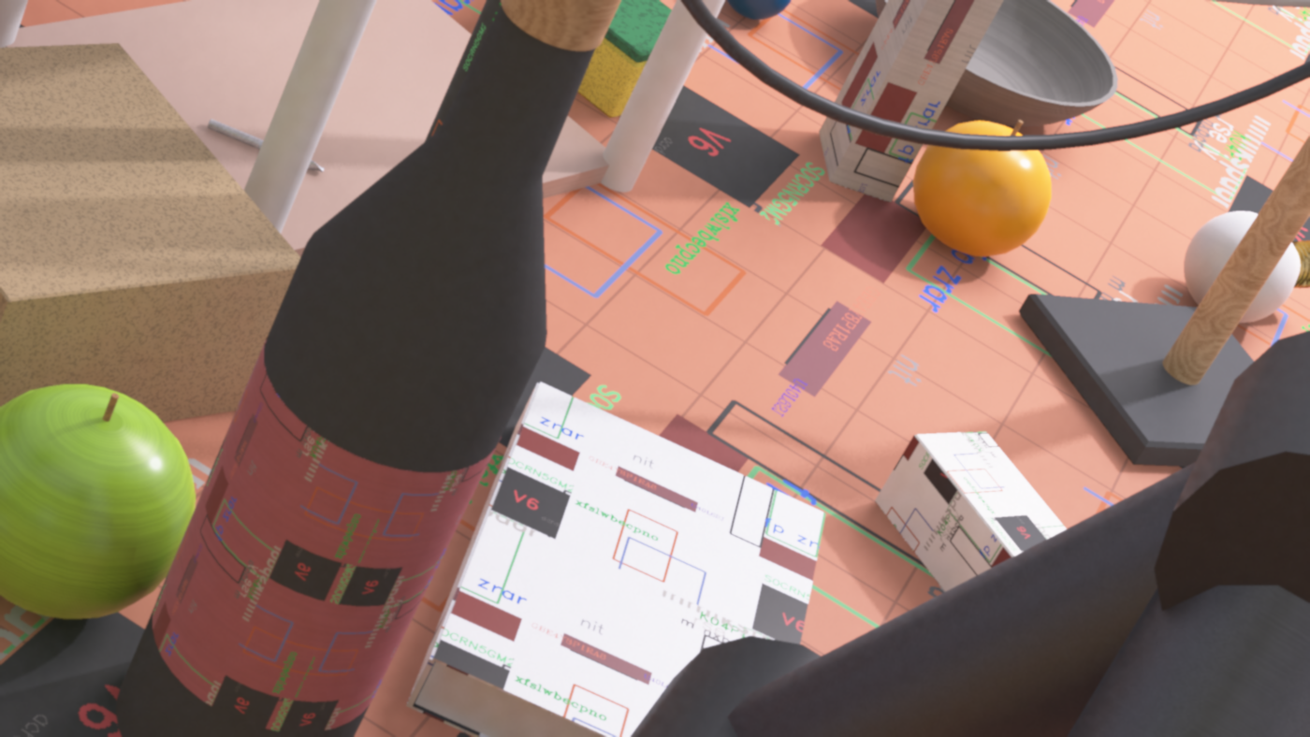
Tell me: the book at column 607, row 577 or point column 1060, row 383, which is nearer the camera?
book at column 607, row 577
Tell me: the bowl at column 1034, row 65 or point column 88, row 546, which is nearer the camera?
point column 88, row 546
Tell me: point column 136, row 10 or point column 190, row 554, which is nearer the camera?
point column 190, row 554
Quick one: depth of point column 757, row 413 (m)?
1.18
